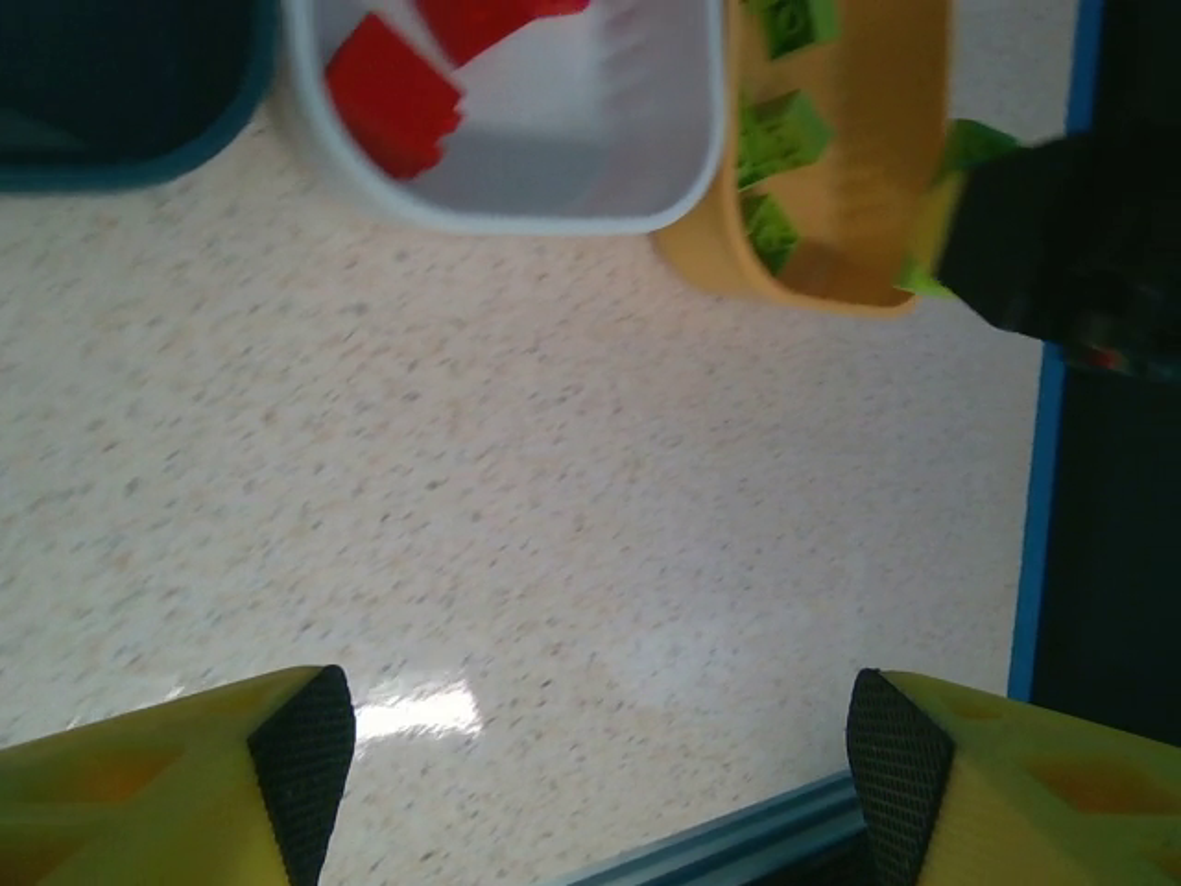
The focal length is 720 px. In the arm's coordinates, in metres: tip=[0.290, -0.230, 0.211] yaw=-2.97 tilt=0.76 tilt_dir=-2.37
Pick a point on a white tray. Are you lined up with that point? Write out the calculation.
White tray: at (593, 130)
Going straight down, the gripper lands at: (251, 507)
Gap right in the picture: about 0.142 m
Gap up in the picture: about 0.156 m
Picture right, in the arm's axes = (cos(yaw), sin(yaw)) = (cos(-2.97), sin(-2.97)) = (-0.985, -0.171)
Picture up, in the arm's axes = (-sin(yaw), cos(yaw)) = (0.171, -0.985)
Move = gap right * picture right + gap up * picture up = 0.142 * (-0.985, -0.171) + 0.156 * (0.171, -0.985) = (-0.113, -0.178) m
New position = tip + move = (0.290, -0.230) + (-0.113, -0.178) = (0.177, -0.408) m
Distance to move = sqrt((-0.113)^2 + (-0.178)^2) = 0.211 m
Lined up (within 0.02 m)? 0.211 >= 0.02, so no
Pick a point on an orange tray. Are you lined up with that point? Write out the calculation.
Orange tray: at (875, 83)
Going straight down, the gripper lands at: (251, 507)
Gap right in the picture: about 0.319 m
Gap up in the picture: about 0.212 m
Picture right, in the arm's axes = (cos(yaw), sin(yaw)) = (cos(-2.97), sin(-2.97)) = (-0.985, -0.171)
Picture up, in the arm's axes = (-sin(yaw), cos(yaw)) = (0.171, -0.985)
Move = gap right * picture right + gap up * picture up = 0.319 * (-0.985, -0.171) + 0.212 * (0.171, -0.985) = (-0.278, -0.263) m
New position = tip + move = (0.290, -0.230) + (-0.278, -0.263) = (0.012, -0.493) m
Distance to move = sqrt((-0.278)^2 + (-0.263)^2) = 0.383 m
Lined up (within 0.02 m)? 0.383 >= 0.02, so no
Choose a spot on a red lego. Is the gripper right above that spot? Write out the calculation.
Red lego: at (395, 102)
Going straight down, the gripper lands at: (251, 507)
Gap right in the picture: about 0.041 m
Gap up in the picture: about 0.137 m
Picture right, in the arm's axes = (cos(yaw), sin(yaw)) = (cos(-2.97), sin(-2.97)) = (-0.985, -0.171)
Picture up, in the arm's axes = (-sin(yaw), cos(yaw)) = (0.171, -0.985)
Move = gap right * picture right + gap up * picture up = 0.041 * (-0.985, -0.171) + 0.137 * (0.171, -0.985) = (-0.017, -0.142) m
New position = tip + move = (0.290, -0.230) + (-0.017, -0.142) = (0.273, -0.372) m
Distance to move = sqrt((-0.017)^2 + (-0.142)^2) = 0.143 m
Lined up (within 0.02 m)? 0.143 >= 0.02, so no
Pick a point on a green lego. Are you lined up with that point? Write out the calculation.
Green lego: at (772, 235)
Going straight down, the gripper lands at: (251, 507)
Gap right in the picture: about 0.241 m
Gap up in the picture: about 0.120 m
Picture right, in the arm's axes = (cos(yaw), sin(yaw)) = (cos(-2.97), sin(-2.97)) = (-0.985, -0.171)
Picture up, in the arm's axes = (-sin(yaw), cos(yaw)) = (0.171, -0.985)
Move = gap right * picture right + gap up * picture up = 0.241 * (-0.985, -0.171) + 0.120 * (0.171, -0.985) = (-0.217, -0.159) m
New position = tip + move = (0.290, -0.230) + (-0.217, -0.159) = (0.073, -0.389) m
Distance to move = sqrt((-0.217)^2 + (-0.159)^2) = 0.269 m
Lined up (within 0.02 m)? 0.269 >= 0.02, so no
